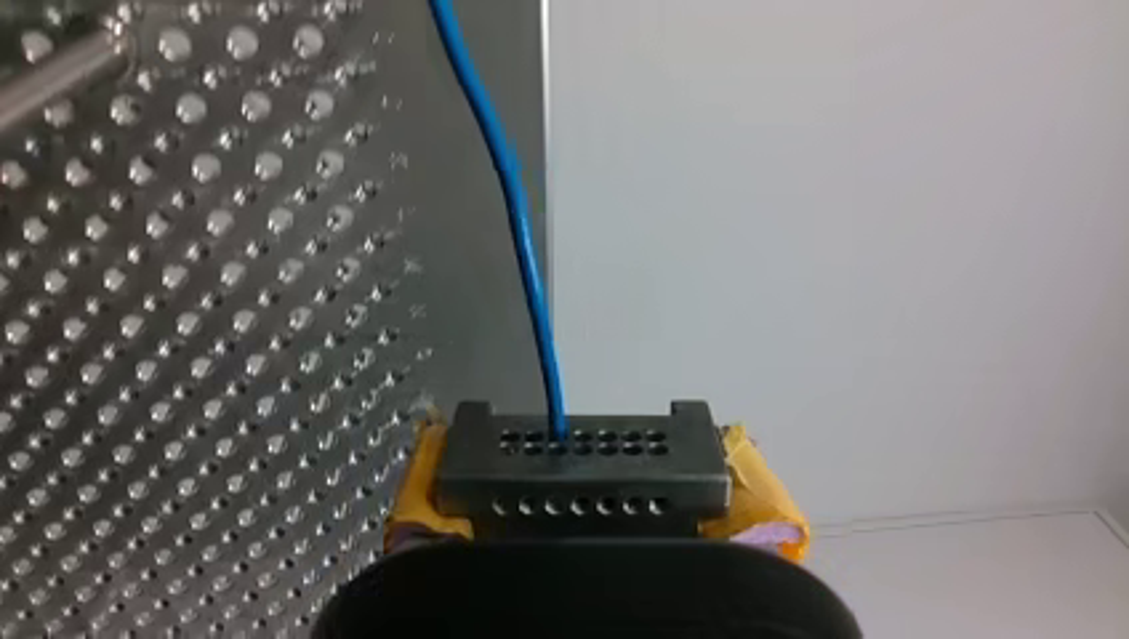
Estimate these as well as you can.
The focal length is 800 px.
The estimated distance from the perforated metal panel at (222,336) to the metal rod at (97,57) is 0.103 metres.
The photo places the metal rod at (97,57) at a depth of 0.239 metres.
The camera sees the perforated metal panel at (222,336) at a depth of 0.300 metres.
